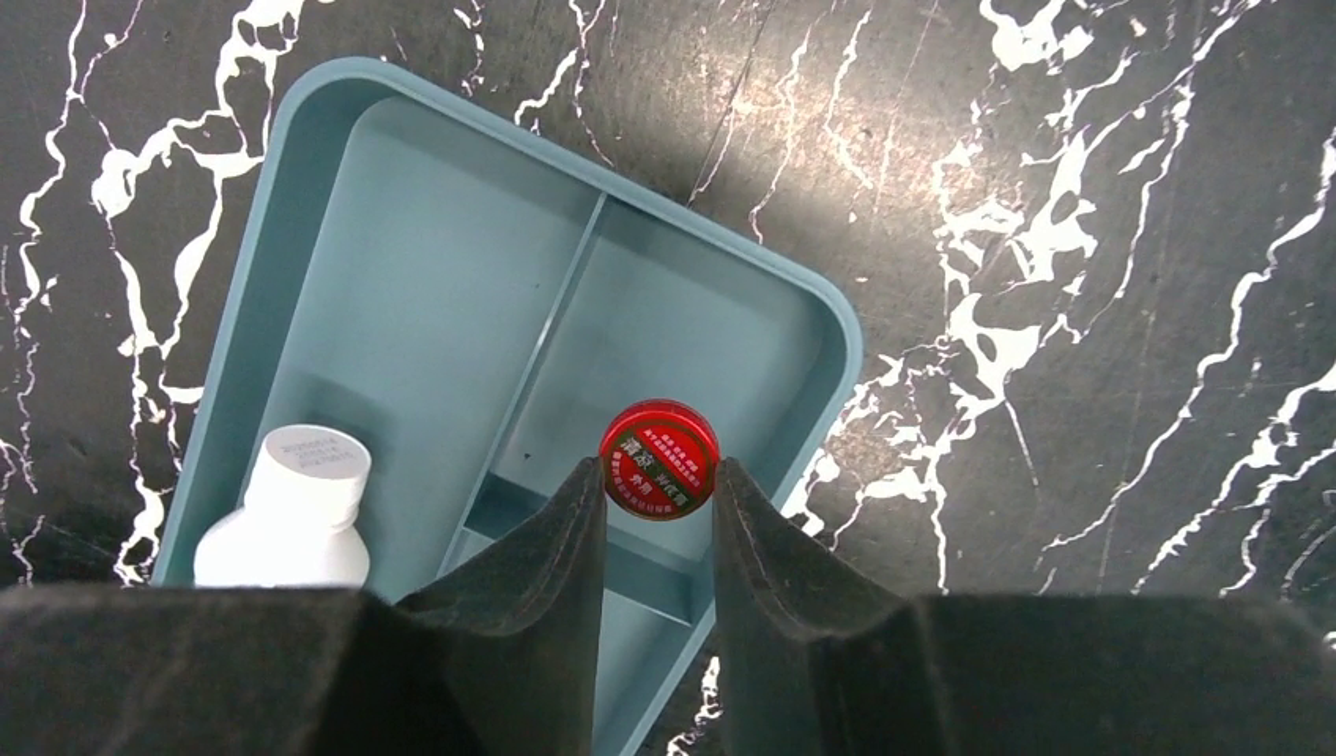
Prompt: Dragging the divided tray at (394, 268) to the left in the image: toward the centre or away from the centre?
Response: Away from the centre

Prompt: Which direction, right or left, would you tug the divided tray at (394, 268) to get it nearer the middle of the image?
Response: Right

